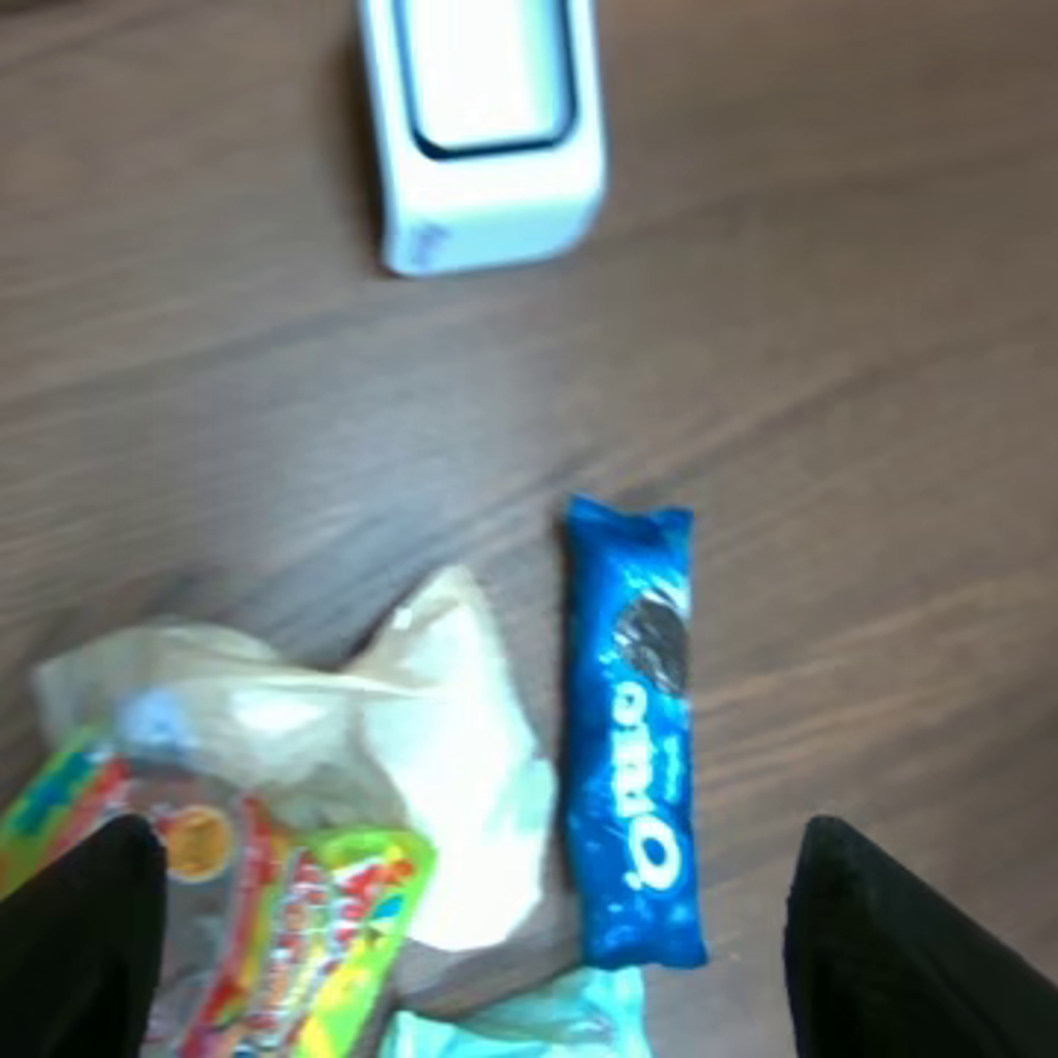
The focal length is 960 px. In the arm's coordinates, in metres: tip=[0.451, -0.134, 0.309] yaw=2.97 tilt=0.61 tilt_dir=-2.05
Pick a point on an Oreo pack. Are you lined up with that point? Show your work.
Oreo pack: pixel (636, 733)
Where the gripper would land if lowered vertically: (308, 711)
Error right in the image ≈ 0.135 m
Error up in the image ≈ -0.010 m
Image right, in the arm's axes = (cos(yaw), sin(yaw)) = (cos(2.97), sin(2.97)) = (-0.985, 0.171)
Image up, in the arm's axes = (-sin(yaw), cos(yaw)) = (-0.171, -0.985)
Move = error right × image right + error up × image up = 0.135 × (-0.985, 0.171) + (-0.010) × (-0.171, -0.985) = (-0.131, 0.033) m
New position = tip + move = (0.451, -0.134) + (-0.131, 0.033) = (0.320, -0.101) m
Length of the move = √((-0.131)² + 0.033²) = 0.135 m
Lined up (within 0.02 m)? 0.135 ≥ 0.02, so no
